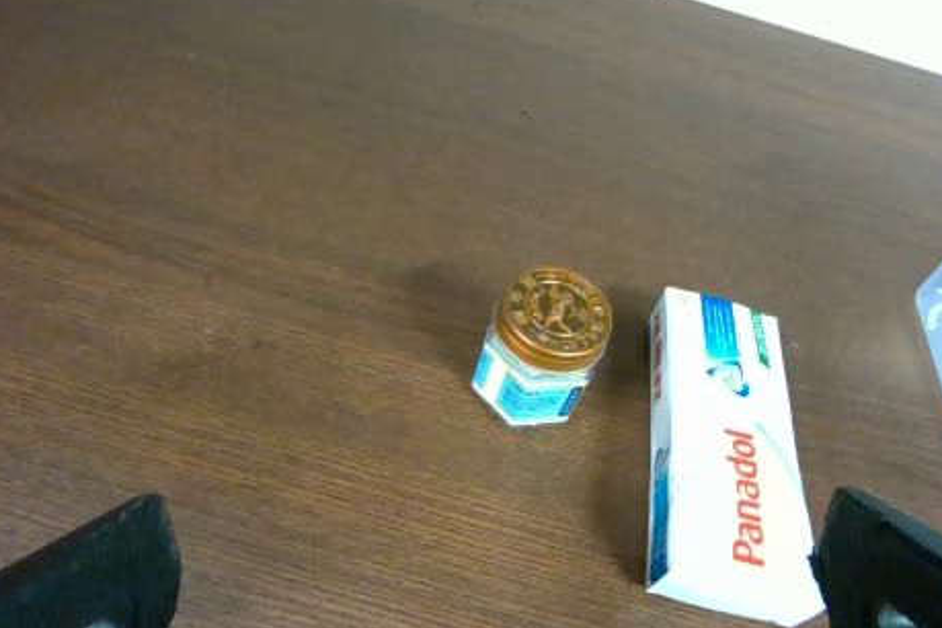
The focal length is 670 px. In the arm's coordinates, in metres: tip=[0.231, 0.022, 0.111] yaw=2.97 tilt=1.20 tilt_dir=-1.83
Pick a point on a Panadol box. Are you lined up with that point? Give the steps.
Panadol box: pixel (727, 460)
Where the gripper would land if it went straight down: below the image
Error right in the image ~ 0.099 m
Error up in the image ~ 0.072 m
Image right, in the arm's axes = (cos(yaw), sin(yaw)) = (cos(2.97), sin(2.97)) = (-0.985, 0.171)
Image up, in the arm's axes = (-sin(yaw), cos(yaw)) = (-0.171, -0.985)
Move = error right * image right + error up * image up = 0.099 * (-0.985, 0.171) + 0.072 * (-0.171, -0.985) = (-0.110, -0.054) m
New position = tip + move = (0.231, 0.022) + (-0.110, -0.054) = (0.121, -0.032) m
Length of the move = sqrt((-0.110)**2 + (-0.054)**2) = 0.123 m
Lined up (within 0.02 m)? 0.123 >= 0.02, so no
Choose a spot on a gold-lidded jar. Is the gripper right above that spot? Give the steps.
Gold-lidded jar: pixel (544, 343)
Where the gripper would land if it went straight down: below the image
Error right in the image ~ 0.030 m
Error up in the image ~ 0.095 m
Image right, in the arm's axes = (cos(yaw), sin(yaw)) = (cos(2.97), sin(2.97)) = (-0.985, 0.171)
Image up, in the arm's axes = (-sin(yaw), cos(yaw)) = (-0.171, -0.985)
Move = error right * image right + error up * image up = 0.030 * (-0.985, 0.171) + 0.095 * (-0.171, -0.985) = (-0.046, -0.088) m
New position = tip + move = (0.231, 0.022) + (-0.046, -0.088) = (0.185, -0.066) m
Length of the move = sqrt((-0.046)**2 + (-0.088)**2) = 0.099 m
Lined up (within 0.02 m)? 0.099 >= 0.02, so no
